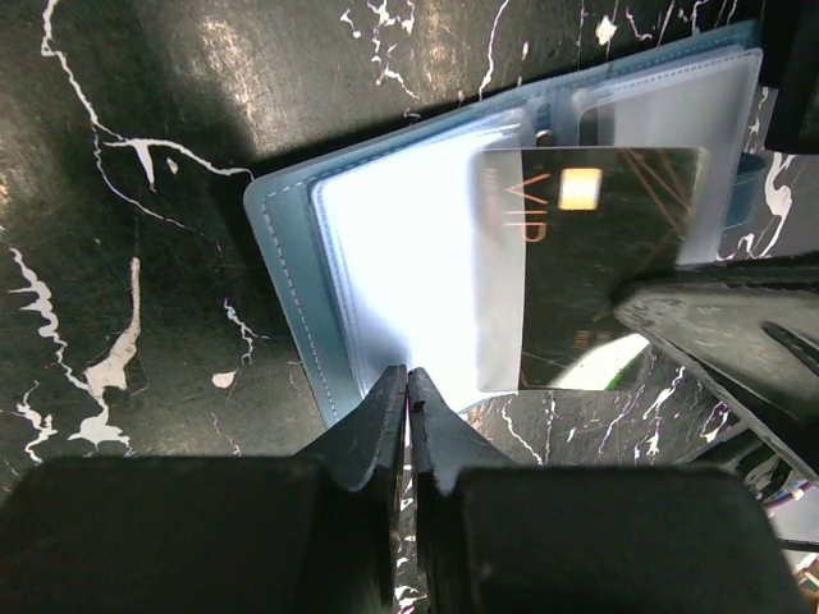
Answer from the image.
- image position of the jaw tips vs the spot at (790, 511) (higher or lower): Higher.
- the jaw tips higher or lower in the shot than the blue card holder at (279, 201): Lower.
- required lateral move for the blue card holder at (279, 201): Left.
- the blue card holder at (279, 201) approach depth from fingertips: 0.5 centimetres.
